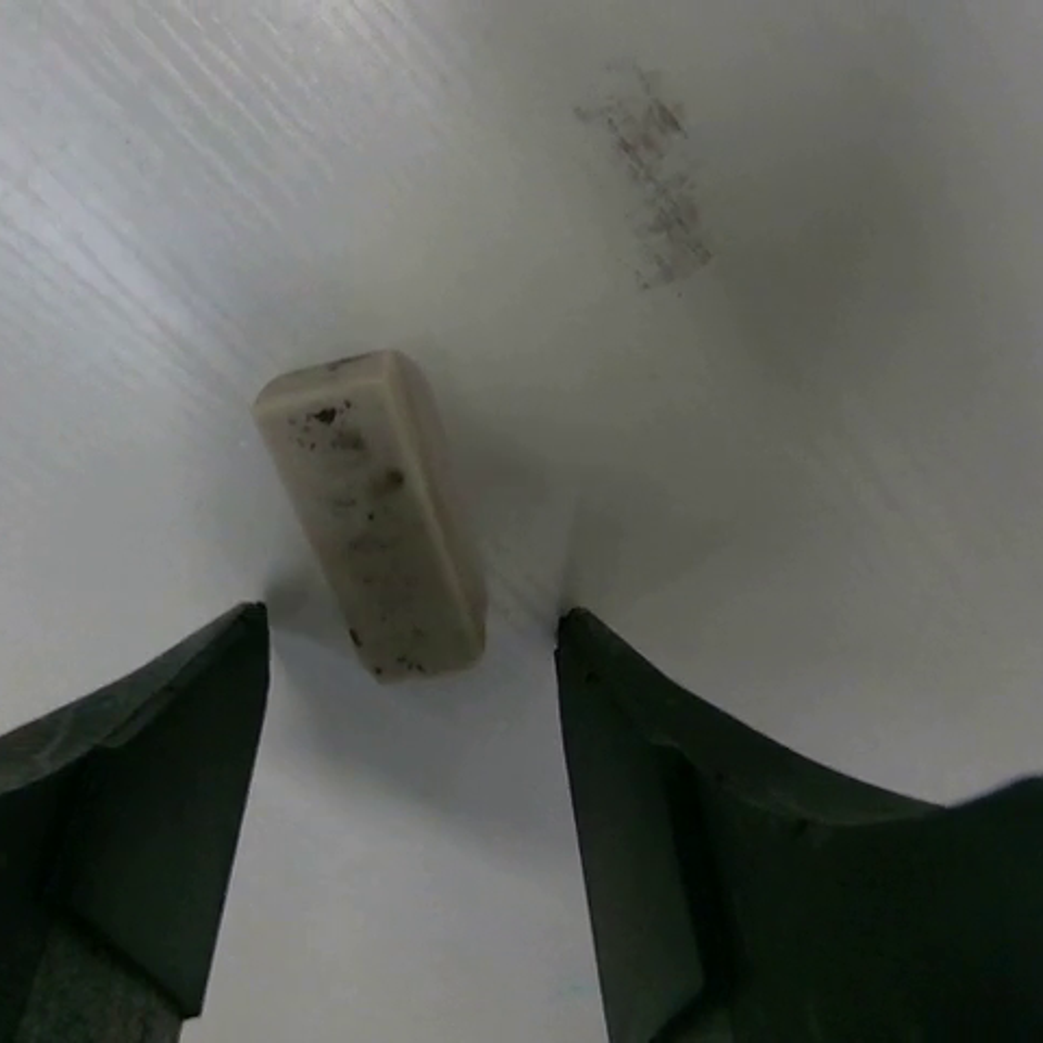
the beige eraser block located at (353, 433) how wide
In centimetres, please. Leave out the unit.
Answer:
2.3
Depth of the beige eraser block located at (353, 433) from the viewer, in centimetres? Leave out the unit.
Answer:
12.1
